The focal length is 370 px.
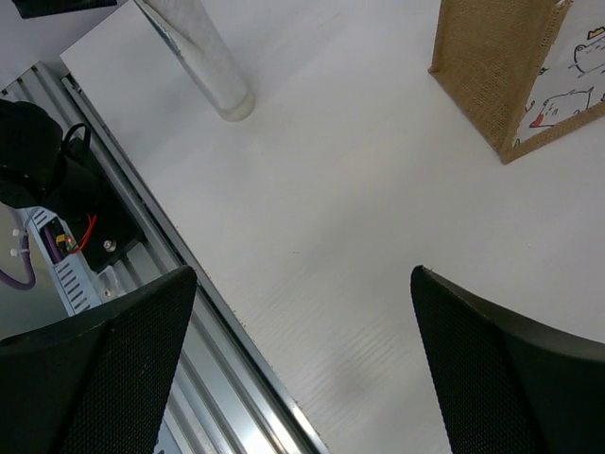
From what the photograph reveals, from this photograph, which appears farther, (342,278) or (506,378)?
(342,278)

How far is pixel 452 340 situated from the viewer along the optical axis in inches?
4.20

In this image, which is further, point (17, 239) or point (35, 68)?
point (35, 68)

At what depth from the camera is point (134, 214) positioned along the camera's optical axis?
1.417 feet

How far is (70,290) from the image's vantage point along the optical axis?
412mm

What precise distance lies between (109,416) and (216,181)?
35.5 cm

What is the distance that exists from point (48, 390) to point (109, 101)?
1.802ft

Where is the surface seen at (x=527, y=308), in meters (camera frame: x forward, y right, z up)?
(0.301, 0.181, -0.065)

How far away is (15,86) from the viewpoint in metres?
0.580

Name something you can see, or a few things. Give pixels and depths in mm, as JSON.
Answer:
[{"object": "bag", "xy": [492, 66], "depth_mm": 320}]

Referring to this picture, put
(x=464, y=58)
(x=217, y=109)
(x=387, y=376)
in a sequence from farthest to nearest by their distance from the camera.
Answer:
(x=217, y=109) > (x=464, y=58) > (x=387, y=376)

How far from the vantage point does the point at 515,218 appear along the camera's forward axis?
0.328 meters

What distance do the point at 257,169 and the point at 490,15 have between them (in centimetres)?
25.8

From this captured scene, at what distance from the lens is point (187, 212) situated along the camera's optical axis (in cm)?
41.7

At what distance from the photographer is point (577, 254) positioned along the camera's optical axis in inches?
12.05

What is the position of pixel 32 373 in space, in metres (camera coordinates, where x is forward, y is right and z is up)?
(0.063, -0.047, -0.025)

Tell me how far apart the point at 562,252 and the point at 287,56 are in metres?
0.373

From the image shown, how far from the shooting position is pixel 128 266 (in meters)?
0.411
